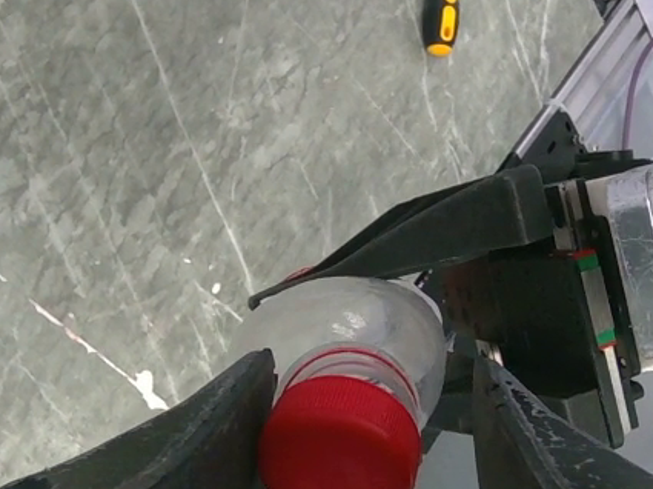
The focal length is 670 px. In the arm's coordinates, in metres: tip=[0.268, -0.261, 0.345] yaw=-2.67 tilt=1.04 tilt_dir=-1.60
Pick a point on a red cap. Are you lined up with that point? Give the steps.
Red cap: pixel (340, 437)
Spot straight below the gripper: (53, 306)
Offset right in the image ~ -0.020 m, after correcting for the viewing angle (in raw pixels, the point is right of the landing spot)
Offset up in the image ~ -0.010 m
Image right, in the arm's axes = (cos(yaw), sin(yaw)) = (cos(-2.67), sin(-2.67)) = (-0.891, -0.454)
Image up, in the arm's axes = (-sin(yaw), cos(yaw)) = (0.454, -0.891)
Move = offset right * image right + offset up * image up = -0.020 * (-0.891, -0.454) + (-0.010) * (0.454, -0.891) = (0.013, 0.018) m
Target = tip + move = (0.268, -0.261) + (0.013, 0.018) = (0.281, -0.243) m
Distance to move = sqrt(0.013**2 + 0.018**2) = 0.022 m
Lined up (within 0.02 m)? 0.022 >= 0.02, so no
